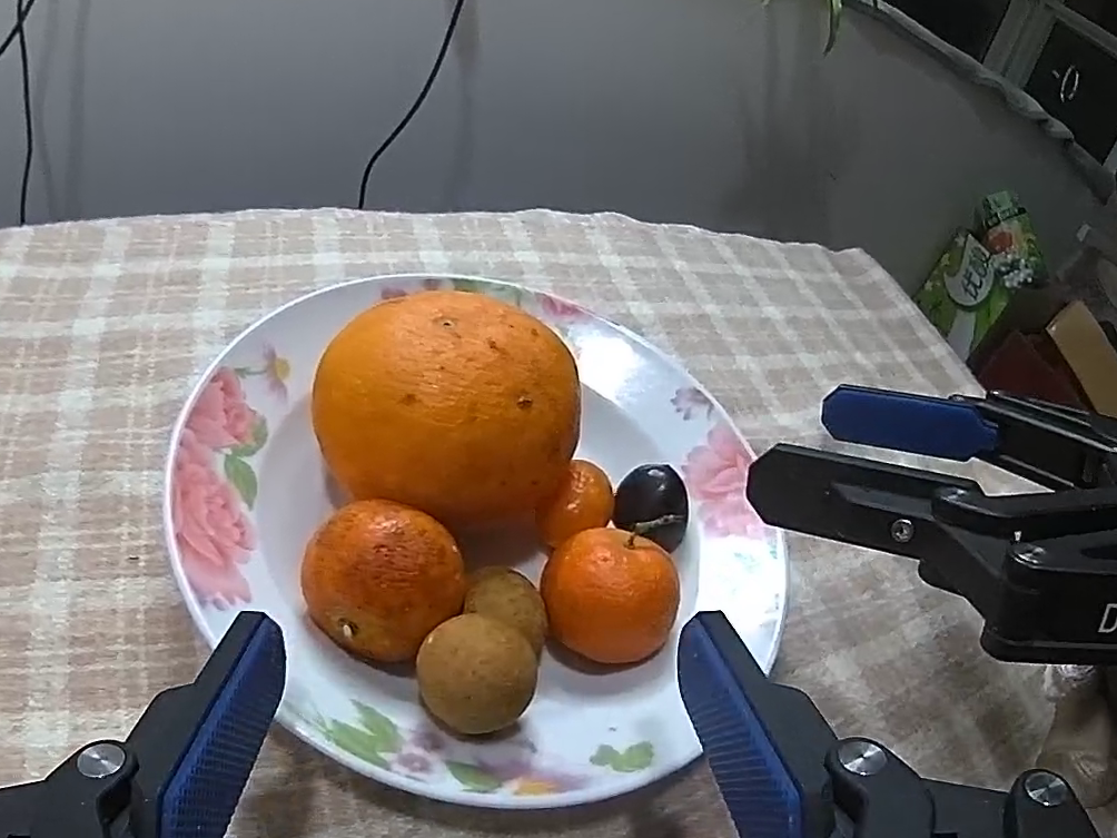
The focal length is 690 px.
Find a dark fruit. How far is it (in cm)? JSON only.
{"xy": [652, 499], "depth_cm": 20.2}
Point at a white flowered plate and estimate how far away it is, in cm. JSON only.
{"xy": [245, 499], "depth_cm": 17.7}
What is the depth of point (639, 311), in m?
0.323
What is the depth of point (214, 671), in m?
0.095
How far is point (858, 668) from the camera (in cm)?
20.6
